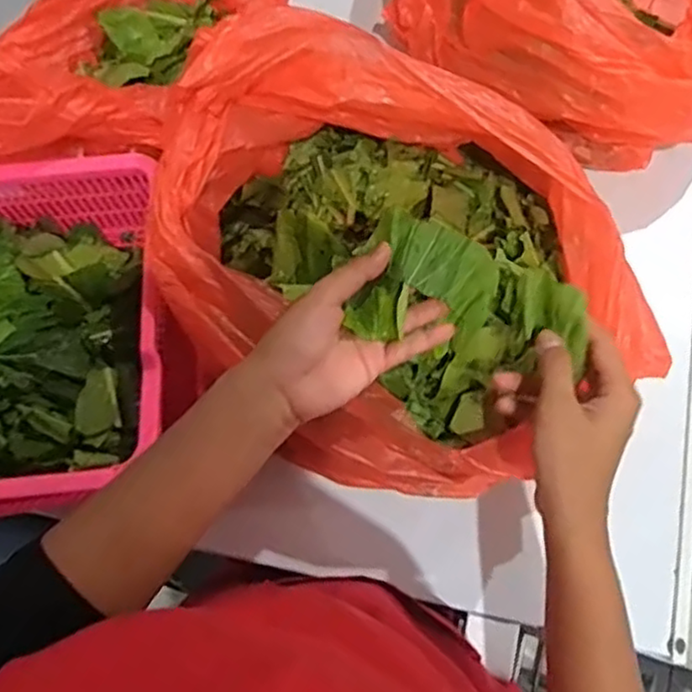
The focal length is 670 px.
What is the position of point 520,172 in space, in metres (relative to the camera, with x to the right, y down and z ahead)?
(0.158, -0.157, 0.579)

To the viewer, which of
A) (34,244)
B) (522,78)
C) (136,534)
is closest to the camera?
(136,534)

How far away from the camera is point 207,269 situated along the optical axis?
50.9 centimetres

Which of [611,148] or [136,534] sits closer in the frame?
[136,534]

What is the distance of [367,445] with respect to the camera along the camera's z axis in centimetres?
49.1

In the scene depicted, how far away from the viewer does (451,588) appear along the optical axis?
558 mm

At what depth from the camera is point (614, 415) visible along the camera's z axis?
38.3cm

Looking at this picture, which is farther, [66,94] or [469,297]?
[66,94]

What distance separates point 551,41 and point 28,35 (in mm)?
478

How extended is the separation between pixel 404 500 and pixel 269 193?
12.21 inches

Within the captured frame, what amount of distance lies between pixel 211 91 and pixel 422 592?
0.425 metres

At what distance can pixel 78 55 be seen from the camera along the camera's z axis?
66.5cm

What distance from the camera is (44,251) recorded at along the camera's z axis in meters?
0.616

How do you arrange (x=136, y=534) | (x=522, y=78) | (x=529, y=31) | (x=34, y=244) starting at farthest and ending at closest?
1. (x=34, y=244)
2. (x=522, y=78)
3. (x=529, y=31)
4. (x=136, y=534)

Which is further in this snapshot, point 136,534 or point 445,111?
point 445,111

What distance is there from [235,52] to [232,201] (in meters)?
0.165

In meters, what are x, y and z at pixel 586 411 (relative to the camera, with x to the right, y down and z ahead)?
(0.141, 0.038, 0.383)

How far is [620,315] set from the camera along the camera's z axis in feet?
1.545

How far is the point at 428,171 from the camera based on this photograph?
25.02 inches

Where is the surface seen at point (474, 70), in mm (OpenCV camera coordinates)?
(116, -249, 575)

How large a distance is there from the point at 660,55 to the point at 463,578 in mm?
454

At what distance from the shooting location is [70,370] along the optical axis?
1.915 feet

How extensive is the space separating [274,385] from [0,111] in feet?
1.215
